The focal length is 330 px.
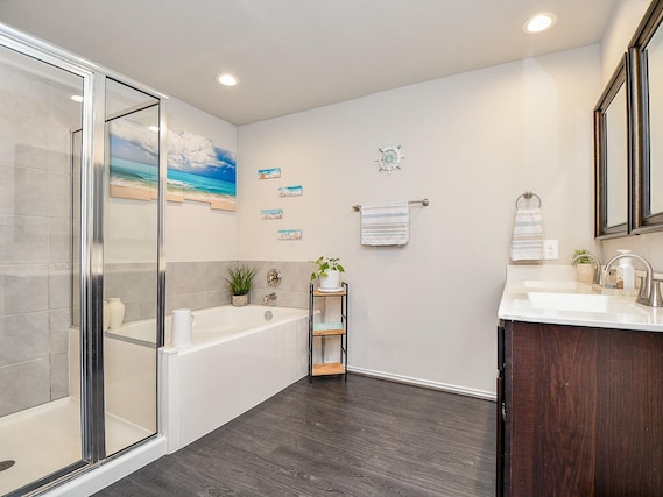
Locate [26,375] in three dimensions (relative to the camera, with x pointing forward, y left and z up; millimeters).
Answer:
(2127, 1871, -780)

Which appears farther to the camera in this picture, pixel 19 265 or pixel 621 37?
pixel 19 265

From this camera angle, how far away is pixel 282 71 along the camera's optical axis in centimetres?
256

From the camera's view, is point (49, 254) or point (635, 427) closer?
point (635, 427)

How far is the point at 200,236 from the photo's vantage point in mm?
3240

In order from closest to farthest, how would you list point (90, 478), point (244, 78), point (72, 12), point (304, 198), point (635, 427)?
1. point (635, 427)
2. point (90, 478)
3. point (72, 12)
4. point (244, 78)
5. point (304, 198)

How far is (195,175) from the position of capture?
10.4 feet

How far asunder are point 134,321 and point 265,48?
1915mm

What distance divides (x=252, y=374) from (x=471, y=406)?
5.07 ft

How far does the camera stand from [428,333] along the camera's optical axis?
2.62 m

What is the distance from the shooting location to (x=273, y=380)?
8.39ft

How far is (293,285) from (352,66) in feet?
6.44

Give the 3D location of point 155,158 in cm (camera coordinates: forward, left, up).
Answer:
(197, 101, 52)

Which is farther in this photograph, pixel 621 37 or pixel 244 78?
pixel 244 78

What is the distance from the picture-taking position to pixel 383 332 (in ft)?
9.24

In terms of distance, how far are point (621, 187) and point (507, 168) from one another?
78 cm

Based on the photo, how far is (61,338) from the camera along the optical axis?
2189 mm

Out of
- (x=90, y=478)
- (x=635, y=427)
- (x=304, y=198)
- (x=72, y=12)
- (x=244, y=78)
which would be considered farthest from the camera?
(x=304, y=198)

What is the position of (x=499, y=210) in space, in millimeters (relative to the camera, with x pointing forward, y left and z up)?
(2394, -1230, 281)

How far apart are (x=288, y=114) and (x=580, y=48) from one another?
7.86 feet

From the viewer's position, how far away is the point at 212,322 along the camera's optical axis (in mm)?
3188

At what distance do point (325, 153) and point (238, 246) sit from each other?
54.7 inches

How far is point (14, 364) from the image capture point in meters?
2.08
